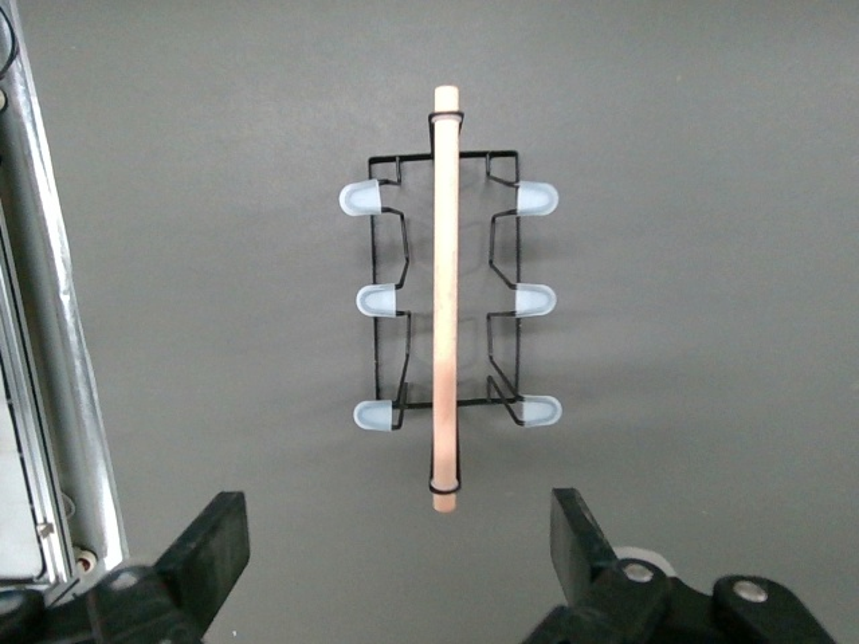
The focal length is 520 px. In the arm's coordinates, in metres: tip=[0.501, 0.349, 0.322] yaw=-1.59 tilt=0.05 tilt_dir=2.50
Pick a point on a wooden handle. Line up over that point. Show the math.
Wooden handle: pixel (446, 130)
Where the gripper would land: (432, 351)
Error right in the picture: about 0.016 m
Error up in the picture: about 0.153 m
Picture right, in the arm's axes = (cos(yaw), sin(yaw)) = (cos(-1.59), sin(-1.59)) = (-0.019, -1.000)
Picture up, in the arm's axes = (-sin(yaw), cos(yaw)) = (1.000, -0.019)
Move = error right * picture right + error up * picture up = 0.016 * (-0.019, -1.000) + 0.153 * (1.000, -0.019) = (0.153, -0.019) m
Goal = tip + move = (0.501, 0.349) + (0.153, -0.019) = (0.654, 0.330) m
Length of the move = sqrt(0.153^2 + (-0.019)^2) = 0.154 m
Lined up to begin with (within 0.02 m)? 0.154 >= 0.02, so no
